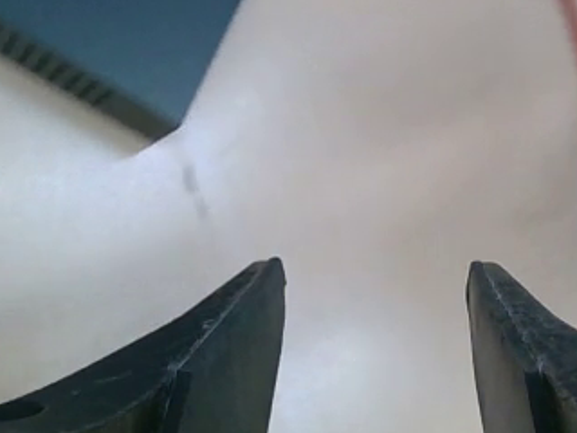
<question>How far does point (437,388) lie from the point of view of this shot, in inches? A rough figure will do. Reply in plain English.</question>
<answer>I'd estimate 12 inches.</answer>
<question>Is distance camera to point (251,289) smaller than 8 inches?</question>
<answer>Yes.</answer>
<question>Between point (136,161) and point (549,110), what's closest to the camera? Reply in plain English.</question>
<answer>Looks like point (136,161).</answer>
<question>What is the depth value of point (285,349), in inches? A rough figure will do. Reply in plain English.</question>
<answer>Roughly 11 inches.</answer>
